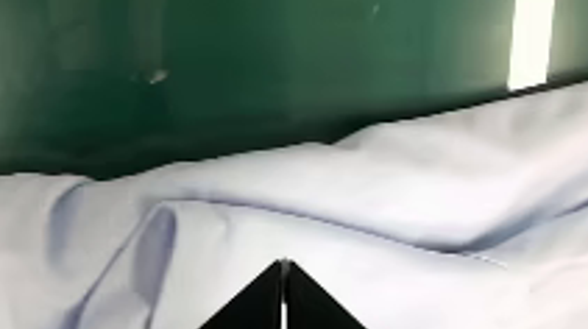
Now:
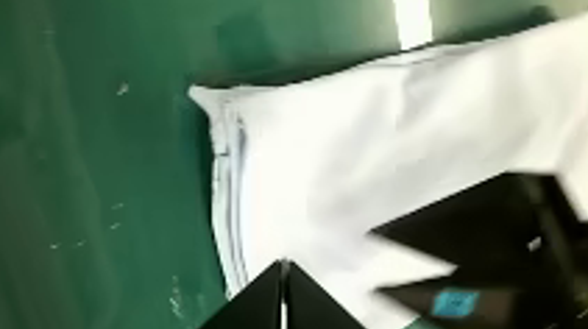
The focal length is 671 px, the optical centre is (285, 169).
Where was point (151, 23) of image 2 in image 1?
out of view
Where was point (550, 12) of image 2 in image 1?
out of view
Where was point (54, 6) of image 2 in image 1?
out of view
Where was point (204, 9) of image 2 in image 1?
out of view
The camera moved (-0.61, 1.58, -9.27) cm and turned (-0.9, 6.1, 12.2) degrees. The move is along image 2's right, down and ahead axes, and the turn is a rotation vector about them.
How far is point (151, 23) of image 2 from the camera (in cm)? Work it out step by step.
In image 1: out of view, so can't triangulate
Depth ≈ 35.3 cm
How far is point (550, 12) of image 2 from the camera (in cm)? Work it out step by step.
In image 1: out of view, so can't triangulate
Depth ≈ 49.6 cm
